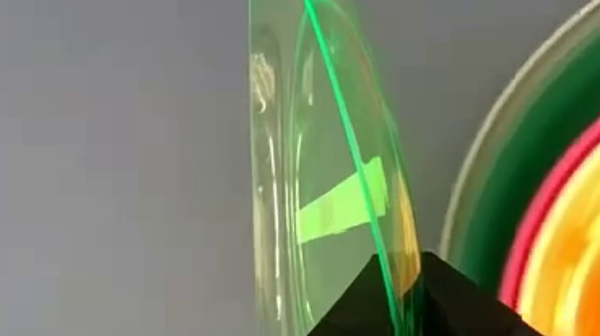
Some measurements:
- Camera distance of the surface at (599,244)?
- Somewhere near 16 cm.
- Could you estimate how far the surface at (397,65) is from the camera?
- It's about 23 cm away.
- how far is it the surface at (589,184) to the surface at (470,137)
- Looks like 6 cm.
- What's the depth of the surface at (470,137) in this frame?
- About 21 cm from the camera.
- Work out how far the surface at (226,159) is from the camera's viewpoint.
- Somewhere near 26 cm.
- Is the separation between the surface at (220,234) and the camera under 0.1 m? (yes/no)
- No.
